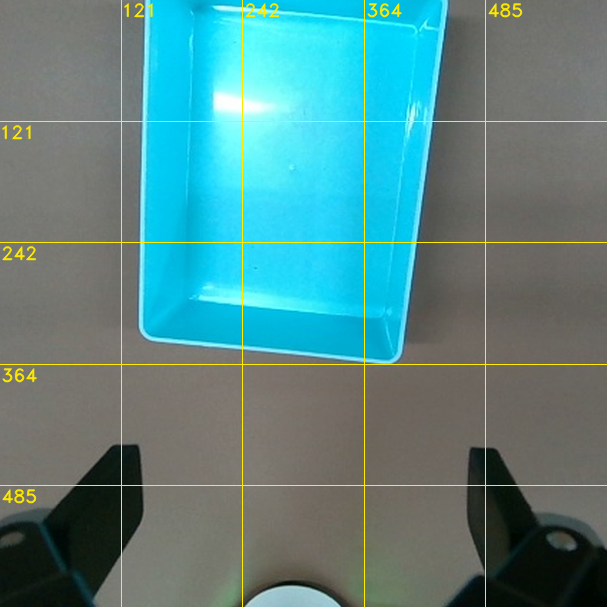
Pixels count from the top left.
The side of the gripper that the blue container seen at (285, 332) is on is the left.
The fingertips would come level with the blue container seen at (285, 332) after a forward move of 38.2 cm.
